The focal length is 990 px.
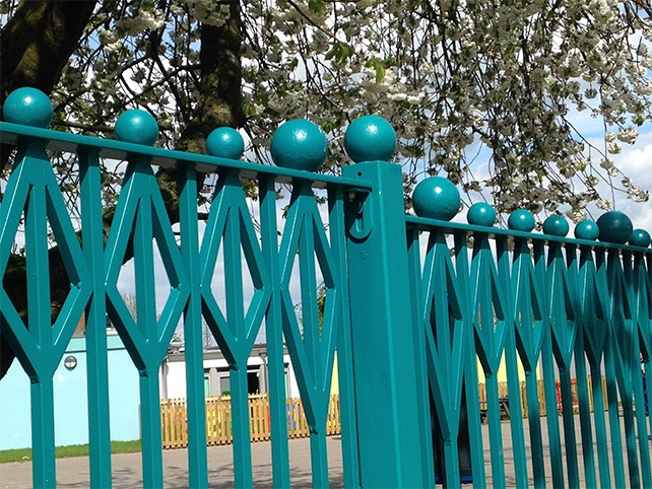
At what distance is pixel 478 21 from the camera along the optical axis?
754cm

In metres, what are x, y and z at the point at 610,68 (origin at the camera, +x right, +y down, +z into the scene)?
(2.31, -1.43, 8.02)

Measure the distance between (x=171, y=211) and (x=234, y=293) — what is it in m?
3.02

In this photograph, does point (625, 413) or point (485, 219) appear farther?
point (625, 413)

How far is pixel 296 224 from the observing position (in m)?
2.12

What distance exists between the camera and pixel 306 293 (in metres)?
2.16

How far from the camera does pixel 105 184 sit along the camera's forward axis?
6672mm

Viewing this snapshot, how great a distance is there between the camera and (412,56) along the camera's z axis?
7.53 meters

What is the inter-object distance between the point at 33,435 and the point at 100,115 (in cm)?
559

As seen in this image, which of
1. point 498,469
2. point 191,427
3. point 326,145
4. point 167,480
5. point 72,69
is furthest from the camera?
point 167,480

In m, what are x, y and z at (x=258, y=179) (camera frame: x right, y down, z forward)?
(-0.14, -0.14, 2.06)

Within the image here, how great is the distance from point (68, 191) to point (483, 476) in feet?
16.0

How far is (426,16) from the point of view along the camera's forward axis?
7.46 metres

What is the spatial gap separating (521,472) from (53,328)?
1.69m

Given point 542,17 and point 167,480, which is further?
point 167,480

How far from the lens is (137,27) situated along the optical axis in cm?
549

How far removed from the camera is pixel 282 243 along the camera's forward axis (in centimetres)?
209

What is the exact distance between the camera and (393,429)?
87.9 inches

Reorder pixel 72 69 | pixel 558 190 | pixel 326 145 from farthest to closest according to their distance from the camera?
pixel 558 190 → pixel 72 69 → pixel 326 145

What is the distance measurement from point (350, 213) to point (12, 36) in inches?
124

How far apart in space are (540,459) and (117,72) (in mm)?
4478

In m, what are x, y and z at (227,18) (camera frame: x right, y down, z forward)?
(-0.53, -1.23, 5.38)

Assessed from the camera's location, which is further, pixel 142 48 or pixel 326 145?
pixel 142 48
